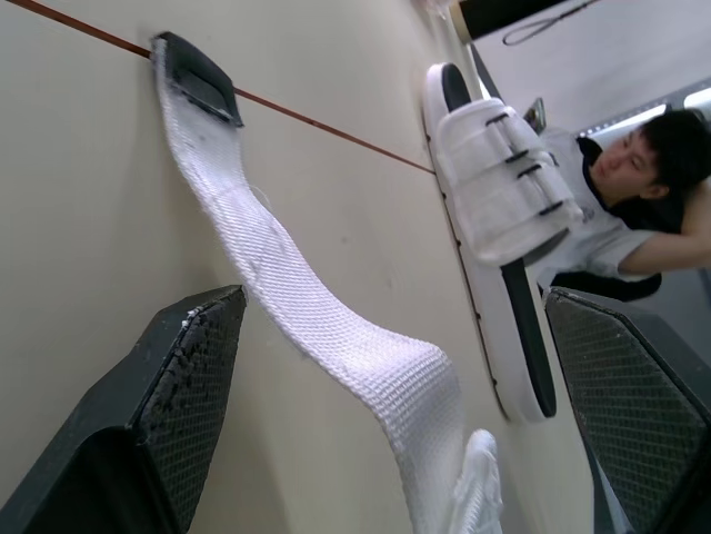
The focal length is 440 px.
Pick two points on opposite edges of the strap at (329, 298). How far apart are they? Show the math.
Actual size ≈ 12.5 cm
Edge pixels: (153, 44), (455, 479)
Size in the image = √((455 - 153)² + (479 - 44)²) = 530 px
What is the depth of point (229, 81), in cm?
12.2
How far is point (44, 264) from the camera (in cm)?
7.4
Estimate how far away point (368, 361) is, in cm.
8.6
